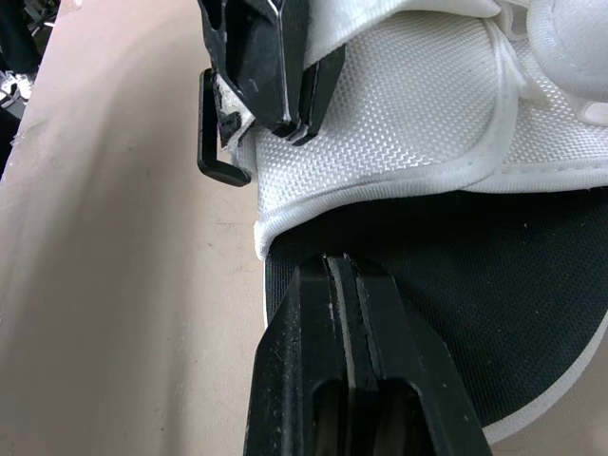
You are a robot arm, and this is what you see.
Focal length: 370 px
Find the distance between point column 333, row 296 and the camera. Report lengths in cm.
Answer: 6.8 cm.
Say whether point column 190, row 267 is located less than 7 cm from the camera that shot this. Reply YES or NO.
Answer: NO.
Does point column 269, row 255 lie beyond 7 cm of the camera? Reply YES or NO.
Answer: YES.
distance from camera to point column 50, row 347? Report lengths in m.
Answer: 0.133 m.
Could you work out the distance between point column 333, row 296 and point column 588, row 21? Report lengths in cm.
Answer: 7.9 cm.
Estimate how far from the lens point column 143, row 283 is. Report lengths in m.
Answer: 0.139 m.
